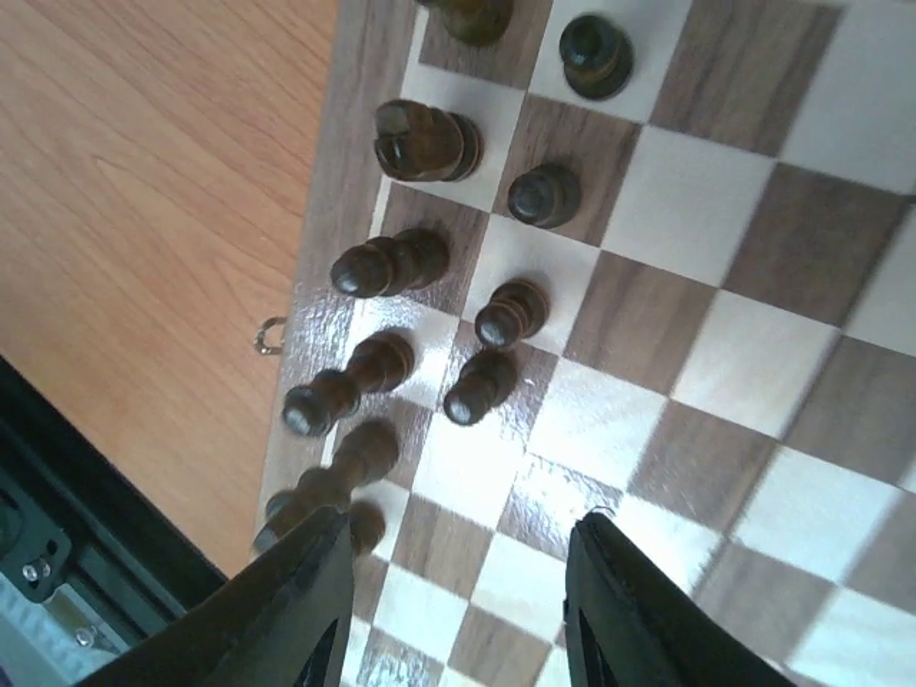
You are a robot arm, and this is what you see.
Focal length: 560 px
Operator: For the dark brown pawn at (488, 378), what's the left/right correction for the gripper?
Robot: In the left-right direction, the dark brown pawn at (488, 378) is displaced from the claw by 0.006 m right.
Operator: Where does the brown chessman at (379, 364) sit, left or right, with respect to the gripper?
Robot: To reach the brown chessman at (379, 364), the hand has to go left.
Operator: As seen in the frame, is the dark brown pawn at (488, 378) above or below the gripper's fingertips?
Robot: In the frame, the dark brown pawn at (488, 378) is above the gripper's fingertips.
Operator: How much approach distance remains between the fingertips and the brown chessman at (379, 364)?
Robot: Measured along the approach axis, the fingertips are short of the brown chessman at (379, 364) by 0.064 m.
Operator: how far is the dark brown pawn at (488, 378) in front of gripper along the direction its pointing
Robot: The dark brown pawn at (488, 378) lies ahead of the gripper tips, along the gripper axis, by 0.057 m.
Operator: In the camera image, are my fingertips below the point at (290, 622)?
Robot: No.
